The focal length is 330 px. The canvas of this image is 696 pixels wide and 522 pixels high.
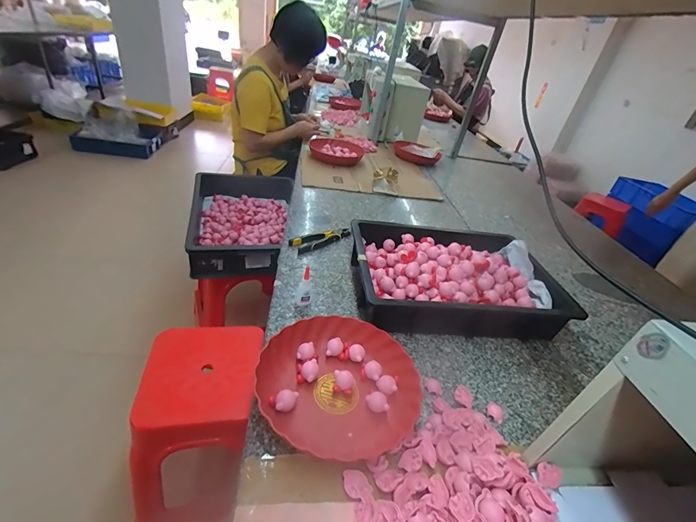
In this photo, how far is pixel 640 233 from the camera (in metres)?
2.195

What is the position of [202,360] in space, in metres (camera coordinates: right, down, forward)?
(-0.346, 0.237, 0.798)

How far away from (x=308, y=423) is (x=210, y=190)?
1196 millimetres

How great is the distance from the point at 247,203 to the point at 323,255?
70.1 centimetres

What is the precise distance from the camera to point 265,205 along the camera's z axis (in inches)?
55.55

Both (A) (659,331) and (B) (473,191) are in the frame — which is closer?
(A) (659,331)

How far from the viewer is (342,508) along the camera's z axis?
0.385 meters

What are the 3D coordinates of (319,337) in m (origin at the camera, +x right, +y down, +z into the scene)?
(-0.049, 0.134, 0.588)

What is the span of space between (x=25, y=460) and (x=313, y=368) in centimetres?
121.8

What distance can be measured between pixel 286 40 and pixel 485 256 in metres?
1.113

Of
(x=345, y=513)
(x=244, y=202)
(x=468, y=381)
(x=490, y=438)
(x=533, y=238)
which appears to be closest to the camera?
(x=345, y=513)

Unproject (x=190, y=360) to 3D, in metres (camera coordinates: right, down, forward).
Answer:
(-0.372, 0.235, 0.790)

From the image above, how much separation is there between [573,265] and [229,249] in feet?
3.380

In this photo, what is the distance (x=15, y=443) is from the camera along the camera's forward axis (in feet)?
3.497

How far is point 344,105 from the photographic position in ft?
7.559

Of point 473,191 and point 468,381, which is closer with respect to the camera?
point 468,381

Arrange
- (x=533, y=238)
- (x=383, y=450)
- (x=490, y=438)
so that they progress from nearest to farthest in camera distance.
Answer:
1. (x=383, y=450)
2. (x=490, y=438)
3. (x=533, y=238)

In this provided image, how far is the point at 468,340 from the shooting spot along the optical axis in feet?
2.182

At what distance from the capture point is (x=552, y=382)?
0.615 meters

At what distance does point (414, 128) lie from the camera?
1769 mm

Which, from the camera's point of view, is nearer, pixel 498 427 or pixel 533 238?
pixel 498 427

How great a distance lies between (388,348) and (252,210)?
965 millimetres

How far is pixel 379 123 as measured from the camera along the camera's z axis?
65.42 inches
